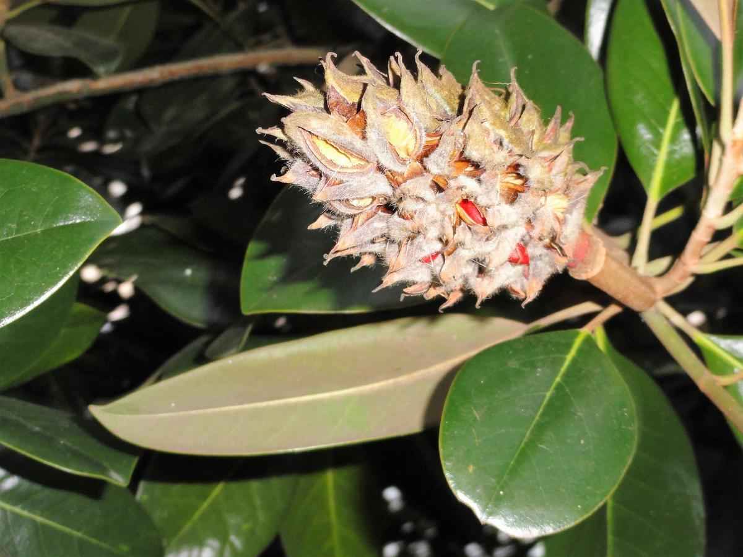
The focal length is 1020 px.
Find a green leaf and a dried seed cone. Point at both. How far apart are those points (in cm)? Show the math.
Green leaf: pixel (308, 388), depth ≈ 32.5 cm
Dried seed cone: pixel (436, 177), depth ≈ 24.0 cm
Gap in the image plane ≈ 6.9 cm
Depth gap = 32.5 − 24.0 = 8.5 cm
Distance = √(gap in the image plane² + depth gap²) = √(6.9² + 8.5²) = 10.9 cm
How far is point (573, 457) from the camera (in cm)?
27.6
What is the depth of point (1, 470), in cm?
38.2
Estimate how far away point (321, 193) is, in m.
0.233
